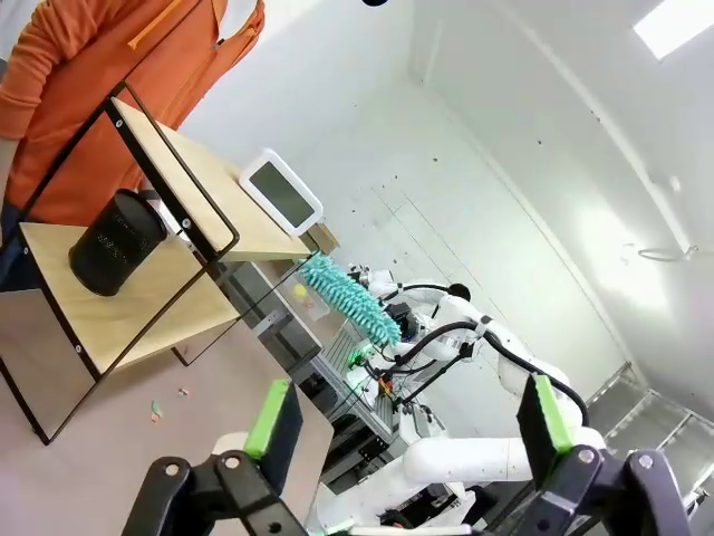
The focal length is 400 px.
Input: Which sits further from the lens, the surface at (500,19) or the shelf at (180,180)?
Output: The surface at (500,19) is the more distant one.
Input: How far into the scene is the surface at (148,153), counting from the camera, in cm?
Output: Maybe 30.7 cm.
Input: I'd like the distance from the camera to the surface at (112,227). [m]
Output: Its depth is about 0.381 m.
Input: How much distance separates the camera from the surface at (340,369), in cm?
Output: The depth is 217.9 cm.
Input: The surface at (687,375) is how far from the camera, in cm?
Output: Depth: 236.6 cm.
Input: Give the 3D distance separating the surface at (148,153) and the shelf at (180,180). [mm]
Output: Best guess: 38 mm.
